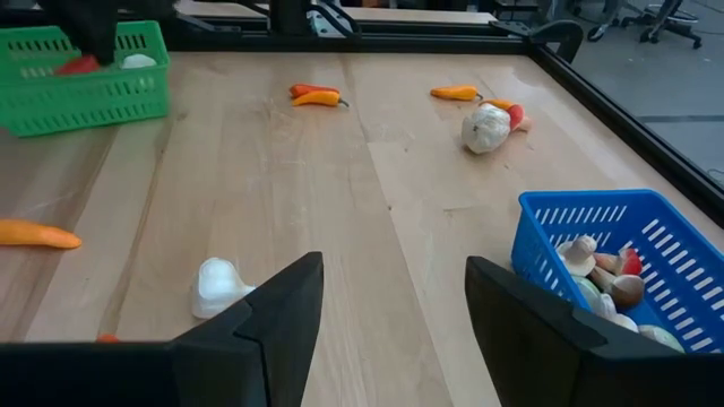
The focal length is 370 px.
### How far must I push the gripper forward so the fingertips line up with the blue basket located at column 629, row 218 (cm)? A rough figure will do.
15 centimetres

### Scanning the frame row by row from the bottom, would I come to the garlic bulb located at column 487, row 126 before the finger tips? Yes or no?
no

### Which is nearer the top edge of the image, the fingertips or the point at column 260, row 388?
the fingertips

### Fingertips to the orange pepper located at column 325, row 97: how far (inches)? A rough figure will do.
13 inches

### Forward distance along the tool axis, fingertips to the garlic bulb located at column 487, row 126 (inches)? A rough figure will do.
10 inches

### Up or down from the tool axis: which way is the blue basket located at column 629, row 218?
down

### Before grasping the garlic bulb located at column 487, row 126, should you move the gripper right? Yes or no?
yes

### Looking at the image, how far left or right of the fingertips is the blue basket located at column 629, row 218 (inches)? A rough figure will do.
7 inches right

